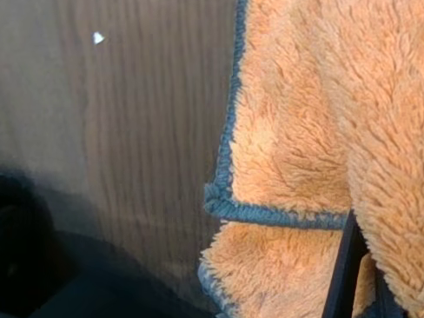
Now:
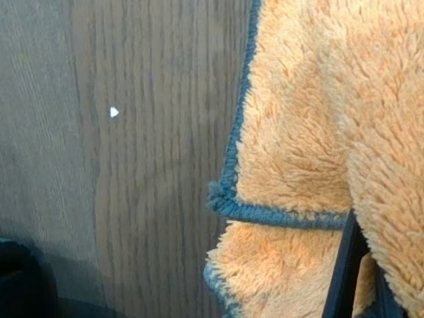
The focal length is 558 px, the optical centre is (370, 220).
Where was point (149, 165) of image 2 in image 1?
[140, 96]
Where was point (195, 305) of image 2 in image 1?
[195, 240]
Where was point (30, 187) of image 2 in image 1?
[16, 117]
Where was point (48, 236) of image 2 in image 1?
[39, 168]
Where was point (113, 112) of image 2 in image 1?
[97, 38]
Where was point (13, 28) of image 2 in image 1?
out of view
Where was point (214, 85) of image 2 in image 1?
[206, 10]
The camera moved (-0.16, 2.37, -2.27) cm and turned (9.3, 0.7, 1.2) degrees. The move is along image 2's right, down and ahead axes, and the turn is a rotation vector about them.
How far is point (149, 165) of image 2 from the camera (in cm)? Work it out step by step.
In image 1: (140, 96)
Lens distortion: small
With the camera's turn undone = (140, 96) rotated by (-9.3, -0.7, -1.2) degrees = (135, 193)
Disparity in y = 193 - 165 = 28 px
Pixels from centre = 193 - 220 = -27 px
Depth = (focal length * move down - pixels from centre * move ahead) / disparity = (558 * 2.37 - (-27) * (-2.27)) / 28 = (1322.46 - 61.29) / 28 = 1261.17 / 28 = 45.0 cm
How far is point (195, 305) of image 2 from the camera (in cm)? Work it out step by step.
In image 1: (195, 240)
Lens distortion: small
With the camera's turn undone = (195, 240) rotated by (-9.3, -0.7, -1.2) degrees = (185, 336)
Disparity in y = 336 - 305 = 31 px
Pixels from centre = 336 - 220 = 116 px
Depth = (focal length * move down - pixels from centre * move ahead) / disparity = (558 * 2.37 - 116 * (-2.27)) / 31 = (1322.46 - (-263.32)) / 31 = 1585.78 / 31 = 51.2 cm
